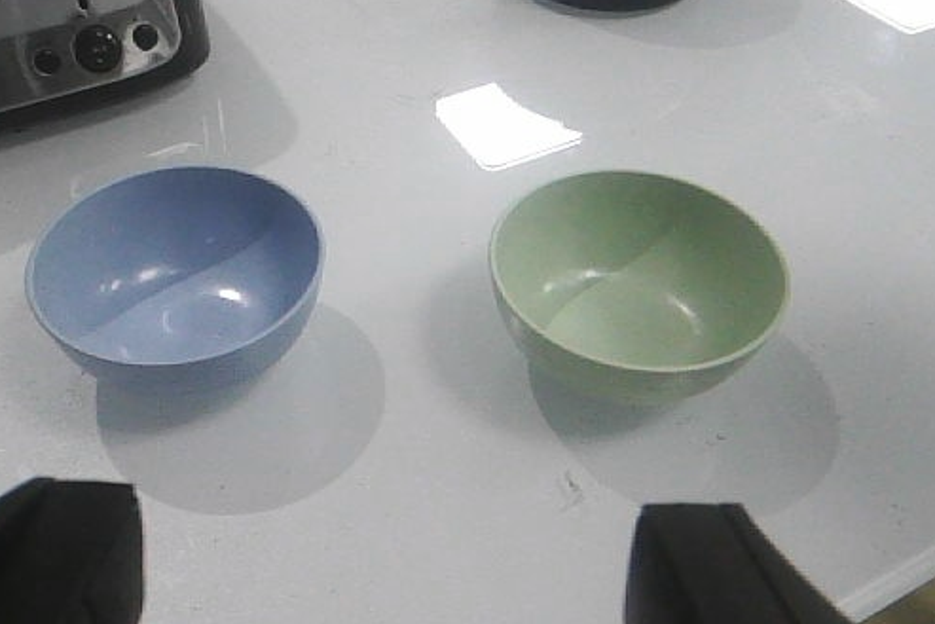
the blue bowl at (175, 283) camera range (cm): 48.5
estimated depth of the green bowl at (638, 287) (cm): 48.6
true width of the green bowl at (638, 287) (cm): 12.9
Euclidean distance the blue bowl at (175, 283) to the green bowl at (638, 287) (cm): 24.1
